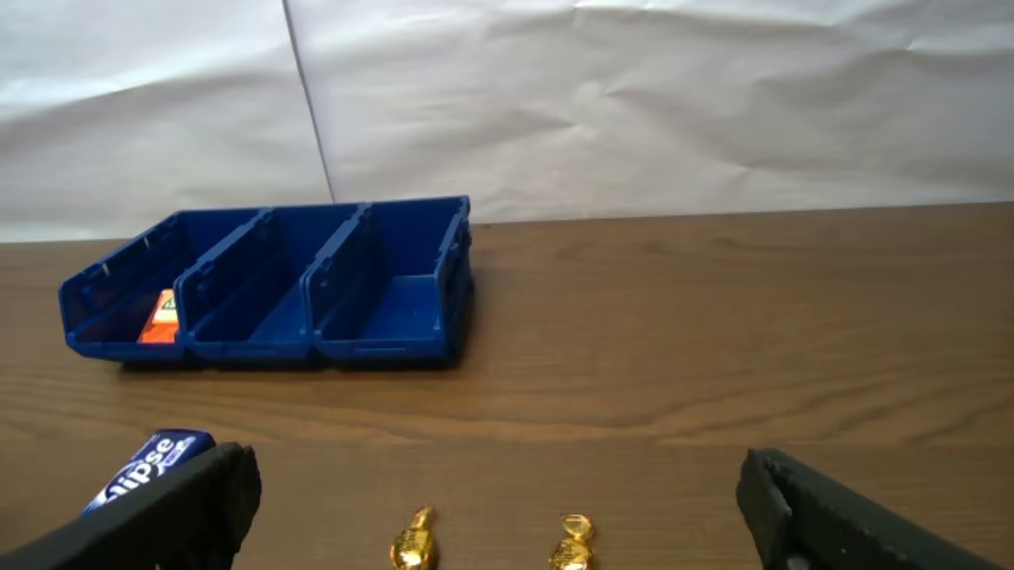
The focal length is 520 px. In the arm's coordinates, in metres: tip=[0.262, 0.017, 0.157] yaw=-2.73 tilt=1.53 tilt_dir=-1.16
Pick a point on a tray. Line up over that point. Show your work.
Tray: at (396, 309)
Spot straight below the gripper: below the picture
Offset right in the picture ~ -0.117 m
Offset up in the picture ~ 0.321 m
Picture right, in the arm's axes = (cos(yaw), sin(yaw)) = (cos(-2.73), sin(-2.73)) = (-0.916, -0.400)
Picture up, in the arm's axes = (-sin(yaw), cos(yaw)) = (0.400, -0.916)
Move = offset right * picture right + offset up * picture up = -0.117 * (-0.916, -0.400) + 0.321 * (0.400, -0.916) = (0.236, -0.247) m
New position = tip + move = (0.262, 0.017) + (0.236, -0.247) = (0.498, -0.230) m
Length of the move = sqrt(0.236**2 + (-0.247)**2) = 0.342 m
Lined up already (within 0.02 m)? 0.342 >= 0.02, so no
